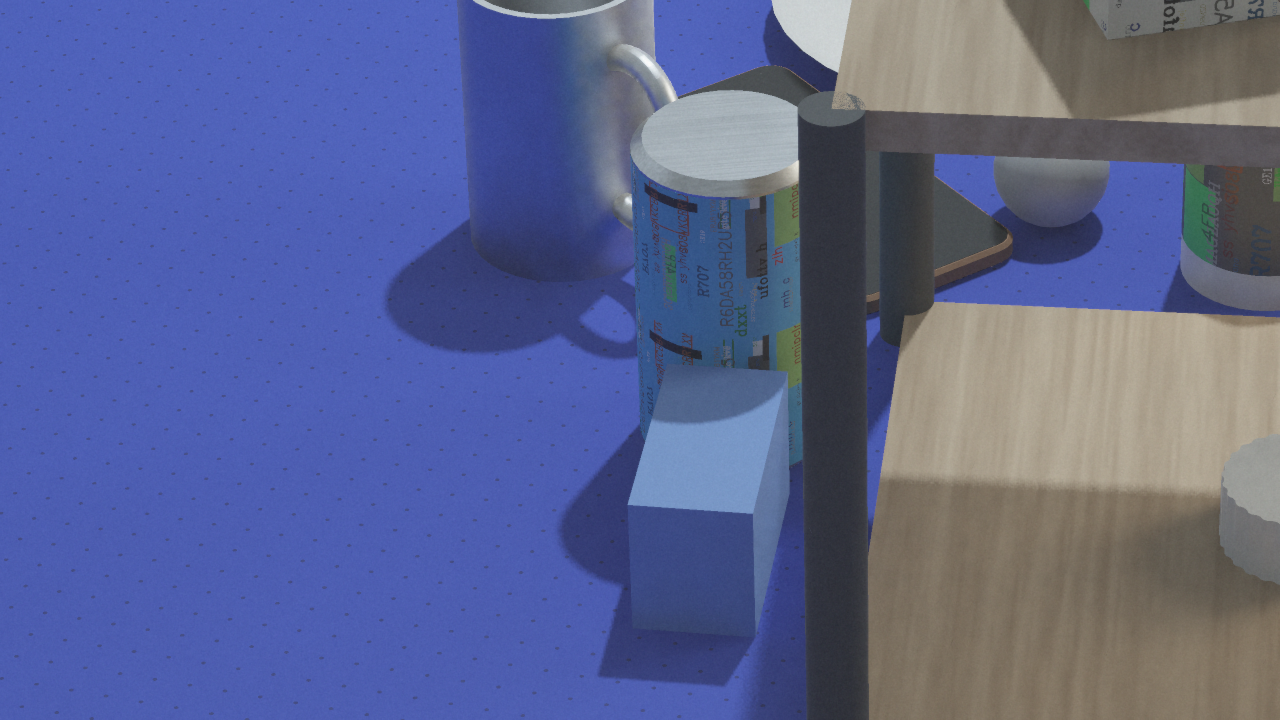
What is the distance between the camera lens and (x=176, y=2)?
196.7 centimetres

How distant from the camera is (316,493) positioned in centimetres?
168.1

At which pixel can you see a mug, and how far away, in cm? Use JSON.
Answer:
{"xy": [555, 130], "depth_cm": 175.1}

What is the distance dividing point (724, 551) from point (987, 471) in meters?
0.116

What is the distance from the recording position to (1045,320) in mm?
1732

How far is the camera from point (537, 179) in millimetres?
1763

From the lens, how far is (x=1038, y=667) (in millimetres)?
1566

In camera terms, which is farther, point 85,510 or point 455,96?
point 455,96

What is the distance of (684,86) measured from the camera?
190.0 cm

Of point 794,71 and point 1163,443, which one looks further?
point 794,71

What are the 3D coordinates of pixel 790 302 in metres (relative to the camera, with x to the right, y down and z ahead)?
(0.051, -0.019, 1.641)

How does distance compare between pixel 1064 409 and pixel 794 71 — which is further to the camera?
pixel 794 71

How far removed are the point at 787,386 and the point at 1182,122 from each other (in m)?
0.290

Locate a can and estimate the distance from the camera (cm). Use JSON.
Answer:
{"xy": [718, 242], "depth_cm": 162.0}

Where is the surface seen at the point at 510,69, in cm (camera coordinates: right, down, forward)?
(-4.6, -10.4, 174.1)

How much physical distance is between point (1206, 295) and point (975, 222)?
3.60 inches

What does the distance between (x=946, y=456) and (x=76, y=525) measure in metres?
0.298

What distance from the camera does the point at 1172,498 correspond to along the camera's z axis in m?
1.640

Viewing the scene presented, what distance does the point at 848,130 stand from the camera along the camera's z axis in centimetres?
139.4
